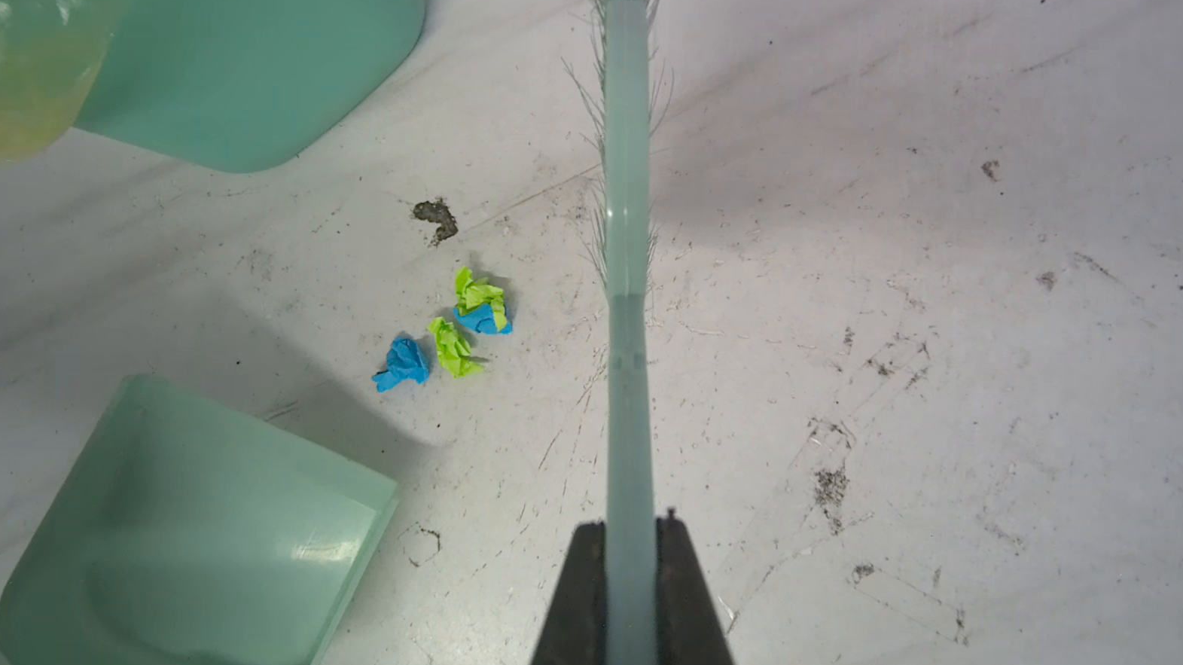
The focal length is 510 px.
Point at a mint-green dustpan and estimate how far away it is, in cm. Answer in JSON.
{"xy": [190, 568], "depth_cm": 25.7}
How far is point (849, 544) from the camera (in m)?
0.24
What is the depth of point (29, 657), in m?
0.23
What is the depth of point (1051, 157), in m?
0.25
